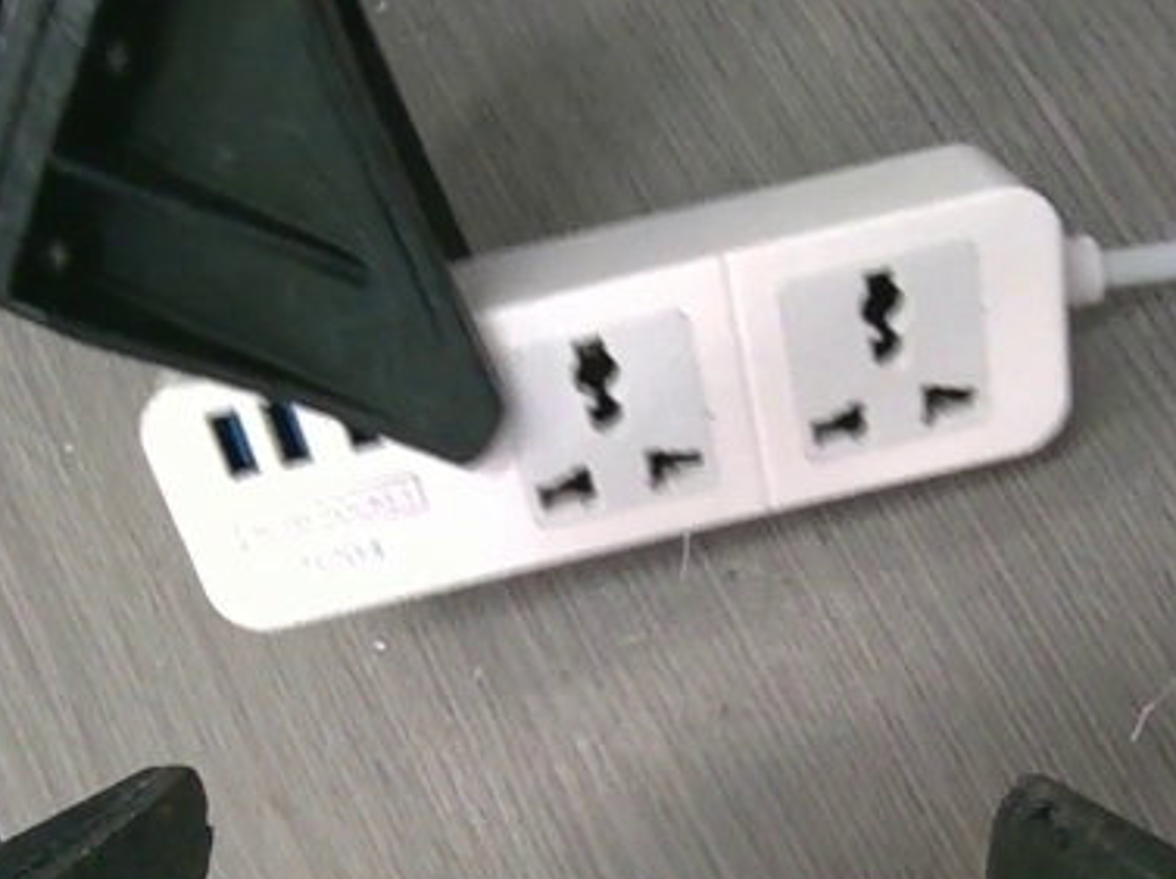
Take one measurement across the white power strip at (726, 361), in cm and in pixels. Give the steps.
Real span ≈ 15.6 cm
Edge pixels: (165, 493), (1061, 283)
Span in the image = √((1061 − 165)² + (493 − 283)²) = 920 px
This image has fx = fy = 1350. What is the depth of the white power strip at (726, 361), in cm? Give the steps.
Depth = focal length × real span ÷ span in the image = 1350 × 15.6 ÷ 920 = 22.9 cm
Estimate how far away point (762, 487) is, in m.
0.241
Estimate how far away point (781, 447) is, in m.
0.237
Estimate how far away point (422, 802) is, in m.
0.292
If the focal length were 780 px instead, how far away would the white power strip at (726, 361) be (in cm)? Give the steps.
Depth = focal length × real span ÷ span in the image = 780 × 15.6 ÷ 920 = 13.2 cm
